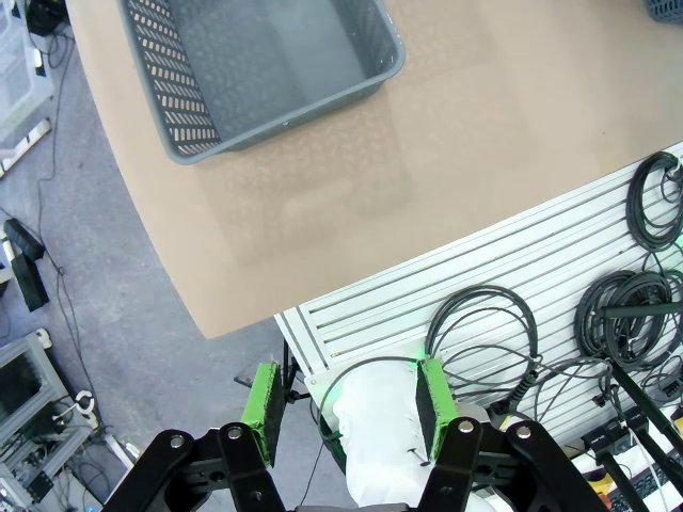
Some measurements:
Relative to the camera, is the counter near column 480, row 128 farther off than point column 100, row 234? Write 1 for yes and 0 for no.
0

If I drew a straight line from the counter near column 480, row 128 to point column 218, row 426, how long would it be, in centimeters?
166.9 cm.

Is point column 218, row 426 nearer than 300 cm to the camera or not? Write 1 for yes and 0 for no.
1

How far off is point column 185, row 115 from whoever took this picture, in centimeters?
35.4 cm.

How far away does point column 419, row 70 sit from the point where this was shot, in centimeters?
39.6 cm.

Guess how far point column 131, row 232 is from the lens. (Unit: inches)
54.9 in.

